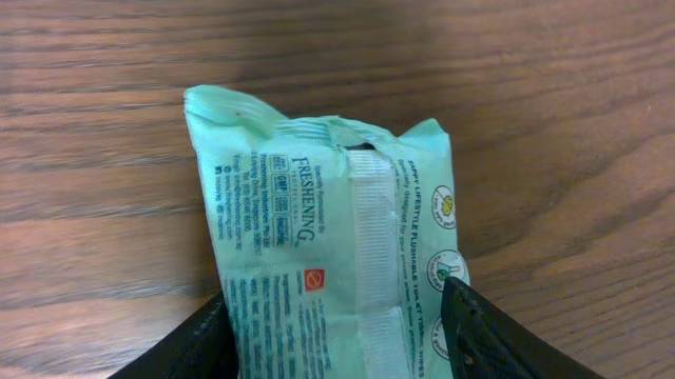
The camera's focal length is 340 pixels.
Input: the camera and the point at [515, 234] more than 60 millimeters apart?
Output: Yes
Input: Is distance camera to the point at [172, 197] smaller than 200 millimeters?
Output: Yes
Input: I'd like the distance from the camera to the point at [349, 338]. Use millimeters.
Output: About 85 millimeters
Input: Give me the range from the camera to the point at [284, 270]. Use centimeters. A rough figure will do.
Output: About 8 centimeters
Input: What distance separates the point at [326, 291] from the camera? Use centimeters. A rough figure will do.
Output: About 8 centimeters
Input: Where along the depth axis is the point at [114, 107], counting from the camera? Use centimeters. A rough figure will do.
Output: About 11 centimeters
